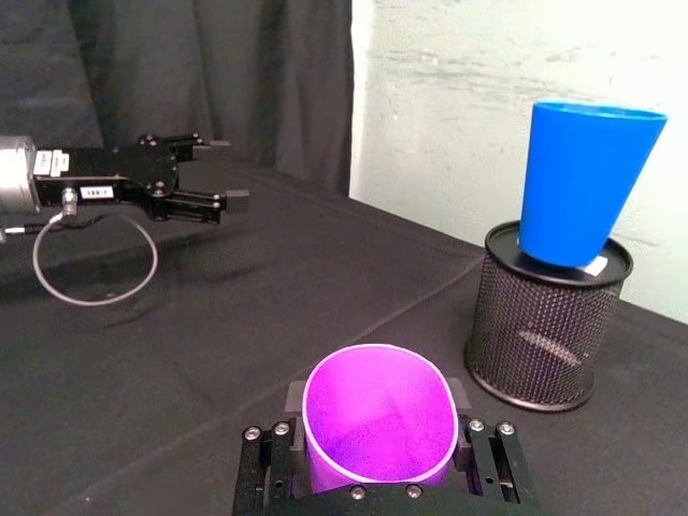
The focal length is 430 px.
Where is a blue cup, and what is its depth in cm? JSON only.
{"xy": [588, 151], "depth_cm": 19.7}
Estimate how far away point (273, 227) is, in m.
0.533
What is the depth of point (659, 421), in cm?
26.4
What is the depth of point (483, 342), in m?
0.277
